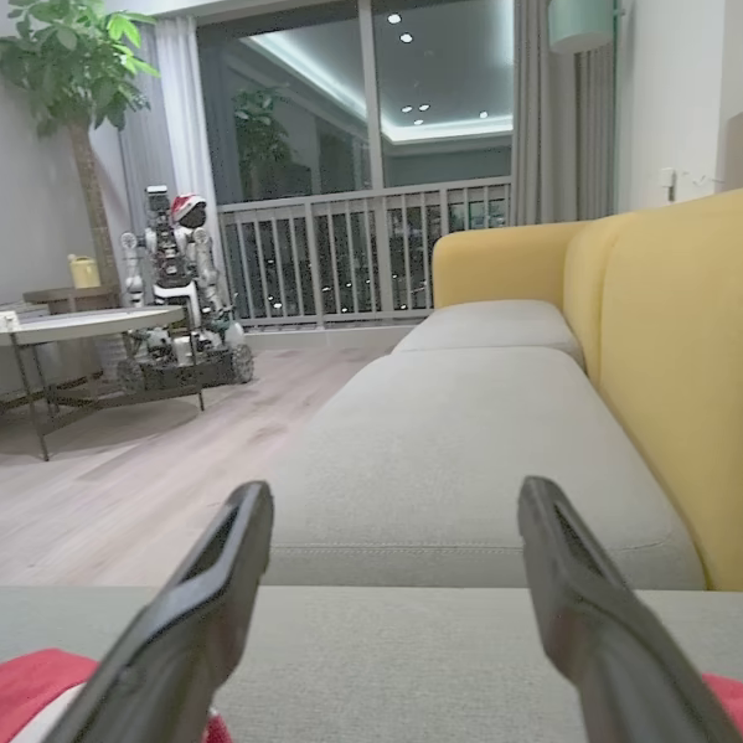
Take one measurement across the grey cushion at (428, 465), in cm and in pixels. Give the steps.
Physical span ≈ 48.8 cm
Edge pixels: (276, 465), (646, 467)
Span in pixels = sqrt((646 - 276)^2 + (467 - 465)^2) = 370 px
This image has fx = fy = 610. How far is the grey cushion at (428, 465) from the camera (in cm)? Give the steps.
Depth = focal length * physical span / span in pixels = 610 * 48.8 / 370 = 80.5 cm
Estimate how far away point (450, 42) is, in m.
3.66
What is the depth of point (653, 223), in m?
1.10
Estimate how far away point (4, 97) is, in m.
2.97
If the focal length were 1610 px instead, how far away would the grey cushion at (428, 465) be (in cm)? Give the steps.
Depth = focal length * physical span / span in pixels = 1610 * 48.8 / 370 = 212.3 cm
